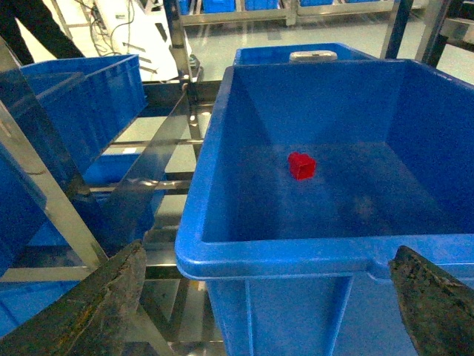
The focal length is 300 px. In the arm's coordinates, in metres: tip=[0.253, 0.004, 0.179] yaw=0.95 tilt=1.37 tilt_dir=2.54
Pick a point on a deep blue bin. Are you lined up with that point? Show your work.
Deep blue bin: pixel (275, 253)
Spot straight below the gripper: below the image
Error right in the image ≈ 0.004 m
Error up in the image ≈ 0.037 m
Image right, in the arm's axes = (cos(yaw), sin(yaw)) = (cos(0.95), sin(0.95)) = (0.582, 0.813)
Image up, in the arm's axes = (-sin(yaw), cos(yaw)) = (-0.813, 0.582)
Move = error right × image right + error up × image up = 0.004 × (0.582, 0.813) + 0.037 × (-0.813, 0.582) = (-0.028, 0.025) m
New position = tip + move = (0.253, 0.004) + (-0.028, 0.025) = (0.225, 0.029) m
Length of the move = √((-0.028)² + 0.025²) = 0.038 m
Lined up (within 0.02 m)? 0.038 ≥ 0.02, so no
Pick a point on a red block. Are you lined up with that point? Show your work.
Red block: pixel (301, 166)
Spot straight below the gripper: below the image
Error right in the image ≈ 0.069 m
Error up in the image ≈ 0.353 m
Image right, in the arm's axes = (cos(yaw), sin(yaw)) = (cos(0.95), sin(0.95)) = (0.582, 0.813)
Image up, in the arm's axes = (-sin(yaw), cos(yaw)) = (-0.813, 0.582)
Move = error right × image right + error up × image up = 0.069 × (0.582, 0.813) + 0.353 × (-0.813, 0.582) = (-0.247, 0.262) m
New position = tip + move = (0.253, 0.004) + (-0.247, 0.262) = (0.006, 0.266) m
Length of the move = √((-0.247)² + 0.262²) = 0.360 m
Lined up (within 0.02 m)? 0.360 ≥ 0.02, so no
